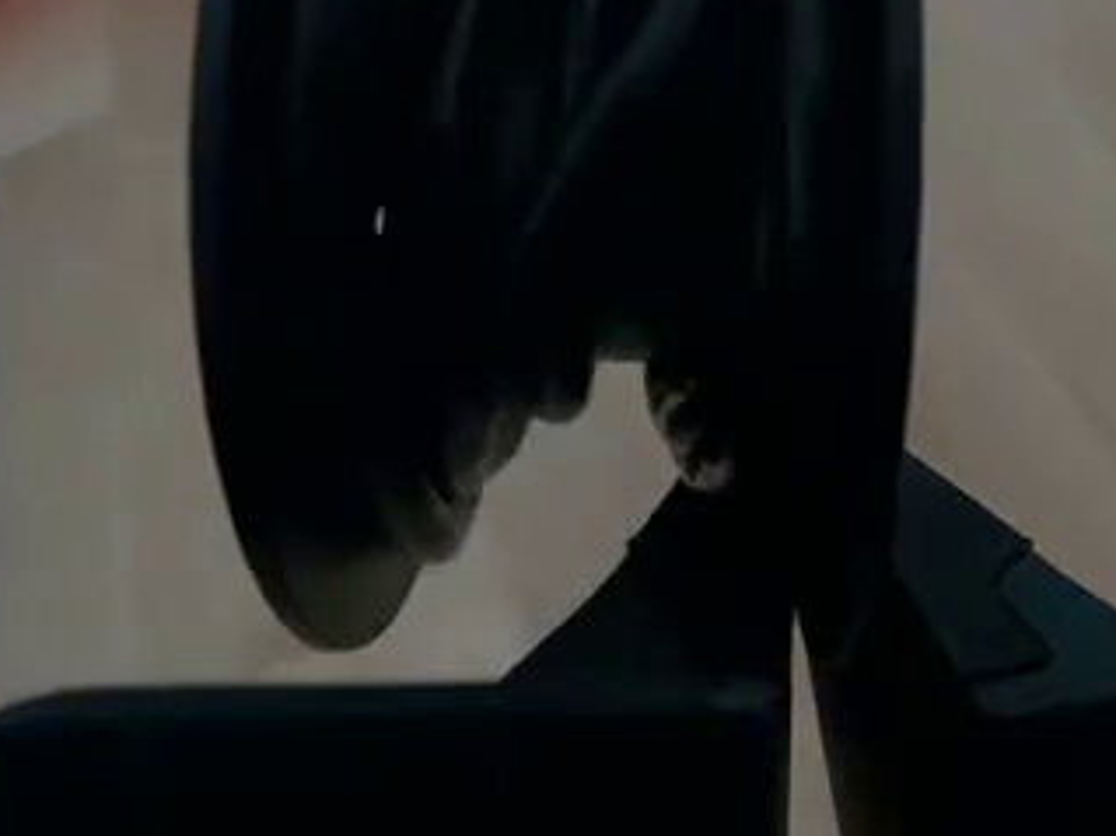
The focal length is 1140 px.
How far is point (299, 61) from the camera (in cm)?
7.9
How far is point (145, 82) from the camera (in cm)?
38.3
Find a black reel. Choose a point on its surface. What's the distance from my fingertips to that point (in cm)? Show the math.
Where the fingertips would meet: at (799, 446), depth ≈ 10.9 cm
Black reel: at (558, 124), depth ≈ 8.7 cm
Ahead = object depth - fingertip depth = 8.7 - 10.9 = -2.2 cm
Right of the fingertips ≈ -2.1 cm
Down from the fingertips ≈ -2.8 cm
Straight-line distance = √(ahead² + right² + down²) = √((-2.2)² + (-2.1)² + (-2.8)²) = 4.1 cm
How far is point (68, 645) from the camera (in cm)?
26.8
